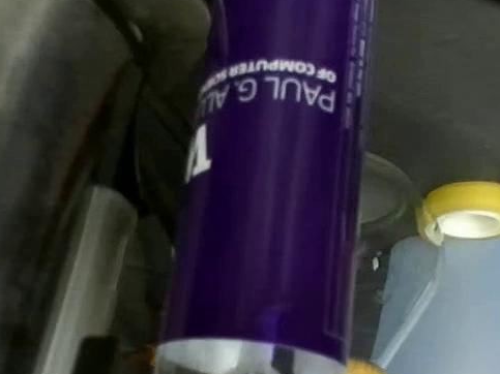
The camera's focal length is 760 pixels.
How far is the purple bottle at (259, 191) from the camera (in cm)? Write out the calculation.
Physical span ≈ 4.4 cm
Endpoints: (185, 179), (357, 207)
Span in pixels = √((357 − 185)² + (207 − 179)²) = 174 px
Distance from the camera = focal length × physical span ÷ span in pixels = 760 × 4.4 ÷ 174 = 19.2 cm
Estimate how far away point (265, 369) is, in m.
0.17
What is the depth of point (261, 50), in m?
0.19
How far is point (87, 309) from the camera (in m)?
0.23
